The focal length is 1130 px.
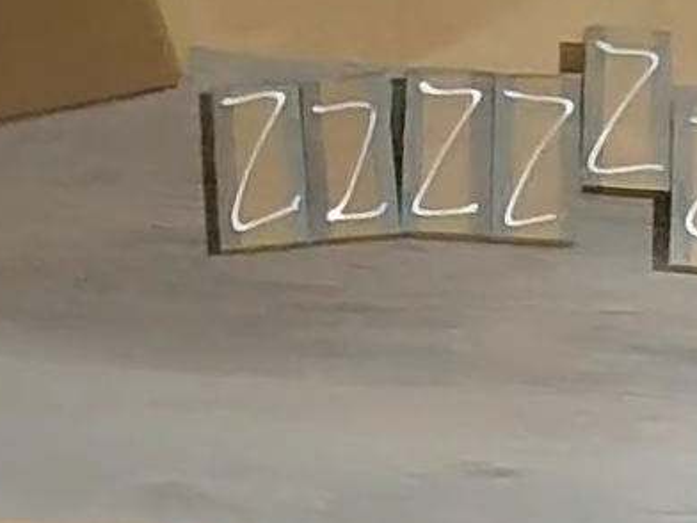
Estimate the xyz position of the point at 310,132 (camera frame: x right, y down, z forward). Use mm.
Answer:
(-18, -59, 521)

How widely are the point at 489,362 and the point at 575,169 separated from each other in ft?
0.324

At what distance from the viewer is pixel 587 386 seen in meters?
0.477

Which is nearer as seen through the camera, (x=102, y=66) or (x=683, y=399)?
(x=683, y=399)

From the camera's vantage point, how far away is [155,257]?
51.5 cm

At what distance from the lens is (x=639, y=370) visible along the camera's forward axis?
47.9 centimetres

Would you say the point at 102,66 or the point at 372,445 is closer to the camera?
the point at 372,445

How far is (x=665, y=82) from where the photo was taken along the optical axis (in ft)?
1.720

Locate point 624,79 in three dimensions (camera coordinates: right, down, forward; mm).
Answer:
(129, -85, 524)

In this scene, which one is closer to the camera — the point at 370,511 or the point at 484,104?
the point at 370,511

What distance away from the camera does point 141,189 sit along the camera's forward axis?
52.7cm

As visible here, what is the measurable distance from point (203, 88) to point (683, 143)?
8.77 inches

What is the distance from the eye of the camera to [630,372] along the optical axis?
0.478m

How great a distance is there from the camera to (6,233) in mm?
530

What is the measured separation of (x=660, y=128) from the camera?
51.5 cm

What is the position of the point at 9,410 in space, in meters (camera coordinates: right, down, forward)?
(-0.147, 0.064, 0.497)

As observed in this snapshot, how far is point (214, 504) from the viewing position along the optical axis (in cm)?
47.2

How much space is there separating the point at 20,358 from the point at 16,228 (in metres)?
0.063

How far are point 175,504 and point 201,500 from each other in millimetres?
11

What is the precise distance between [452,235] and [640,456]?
124 mm

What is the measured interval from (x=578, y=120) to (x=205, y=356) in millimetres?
201
